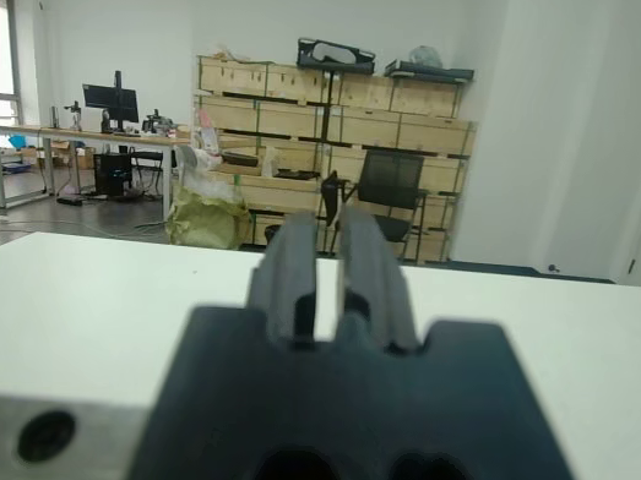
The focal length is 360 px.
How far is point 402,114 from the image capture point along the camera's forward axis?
2.746 m

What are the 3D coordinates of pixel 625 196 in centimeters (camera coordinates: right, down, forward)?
(185.9, -26.6, 215.7)

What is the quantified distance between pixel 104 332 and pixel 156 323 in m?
0.048

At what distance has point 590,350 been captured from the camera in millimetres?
419

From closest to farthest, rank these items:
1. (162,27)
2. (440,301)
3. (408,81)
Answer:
1. (440,301)
2. (408,81)
3. (162,27)

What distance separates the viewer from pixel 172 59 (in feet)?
12.201

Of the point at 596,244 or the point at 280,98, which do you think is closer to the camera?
the point at 596,244

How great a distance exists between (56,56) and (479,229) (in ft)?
14.839

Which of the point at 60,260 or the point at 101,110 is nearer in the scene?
the point at 60,260

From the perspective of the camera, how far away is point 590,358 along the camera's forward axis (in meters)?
0.403

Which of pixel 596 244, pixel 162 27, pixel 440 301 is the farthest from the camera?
pixel 162 27

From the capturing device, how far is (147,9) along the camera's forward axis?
363.0 centimetres

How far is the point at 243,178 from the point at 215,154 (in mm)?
347

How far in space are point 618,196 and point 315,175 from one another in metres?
2.007

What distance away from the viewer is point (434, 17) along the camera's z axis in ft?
9.965

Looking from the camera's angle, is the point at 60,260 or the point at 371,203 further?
the point at 371,203

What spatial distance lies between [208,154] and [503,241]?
2.300m

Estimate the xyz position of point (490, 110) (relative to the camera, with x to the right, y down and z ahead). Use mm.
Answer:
(1153, -876, 2443)

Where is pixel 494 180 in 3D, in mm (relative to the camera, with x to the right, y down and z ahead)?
(1223, -418, 2527)

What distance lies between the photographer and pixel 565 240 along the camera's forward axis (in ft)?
7.680

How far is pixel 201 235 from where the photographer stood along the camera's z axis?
237.5 centimetres

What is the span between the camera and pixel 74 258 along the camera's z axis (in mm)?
538

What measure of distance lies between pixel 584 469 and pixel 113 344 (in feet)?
1.335
